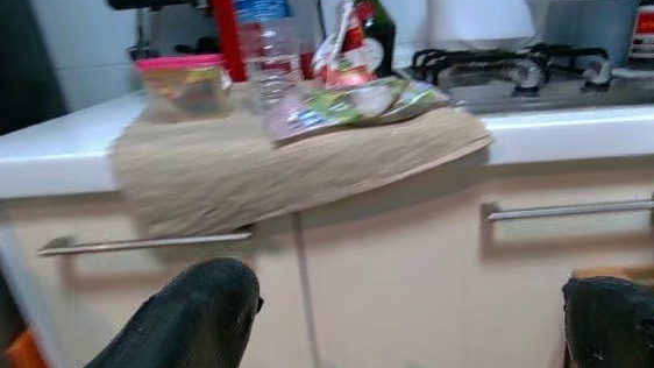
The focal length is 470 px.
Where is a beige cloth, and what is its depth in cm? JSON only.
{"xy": [207, 177], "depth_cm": 42.5}
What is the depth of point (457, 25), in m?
0.725
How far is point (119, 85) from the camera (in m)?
0.917
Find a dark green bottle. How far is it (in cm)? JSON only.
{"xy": [378, 26], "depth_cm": 76.6}
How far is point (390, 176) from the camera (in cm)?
42.5
